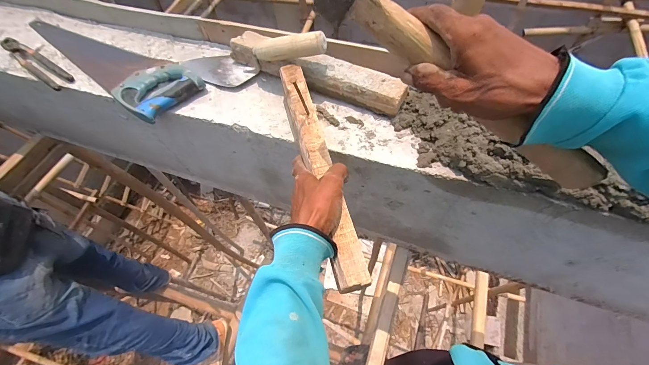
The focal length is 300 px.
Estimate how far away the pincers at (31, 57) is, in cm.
61.3
